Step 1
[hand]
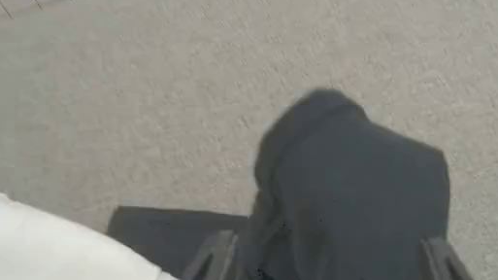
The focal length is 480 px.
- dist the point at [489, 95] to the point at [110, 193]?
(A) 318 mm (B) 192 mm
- (B)
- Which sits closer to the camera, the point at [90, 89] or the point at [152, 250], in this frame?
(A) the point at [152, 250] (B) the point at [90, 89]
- (A)
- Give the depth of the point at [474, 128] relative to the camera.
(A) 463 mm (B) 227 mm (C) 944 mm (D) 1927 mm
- (B)
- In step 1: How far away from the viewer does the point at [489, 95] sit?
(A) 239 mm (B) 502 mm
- (A)
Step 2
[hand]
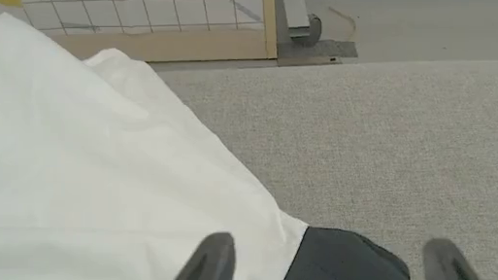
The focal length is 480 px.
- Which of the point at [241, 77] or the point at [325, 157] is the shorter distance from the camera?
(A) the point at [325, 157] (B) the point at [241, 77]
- (A)
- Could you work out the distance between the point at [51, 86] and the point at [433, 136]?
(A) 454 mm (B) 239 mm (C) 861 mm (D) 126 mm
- (B)
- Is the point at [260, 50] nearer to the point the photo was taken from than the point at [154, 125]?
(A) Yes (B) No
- (B)
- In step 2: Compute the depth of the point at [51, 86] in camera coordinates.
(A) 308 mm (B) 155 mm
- (A)
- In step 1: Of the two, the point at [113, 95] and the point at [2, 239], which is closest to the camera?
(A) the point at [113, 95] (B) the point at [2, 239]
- (B)
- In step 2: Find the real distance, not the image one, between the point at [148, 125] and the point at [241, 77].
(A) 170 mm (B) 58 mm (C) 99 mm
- (C)
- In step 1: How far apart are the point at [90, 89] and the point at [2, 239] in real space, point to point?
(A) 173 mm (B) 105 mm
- (B)
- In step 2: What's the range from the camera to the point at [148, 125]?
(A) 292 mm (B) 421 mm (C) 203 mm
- (A)
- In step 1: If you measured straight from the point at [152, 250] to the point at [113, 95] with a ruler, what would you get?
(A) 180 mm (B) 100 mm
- (B)
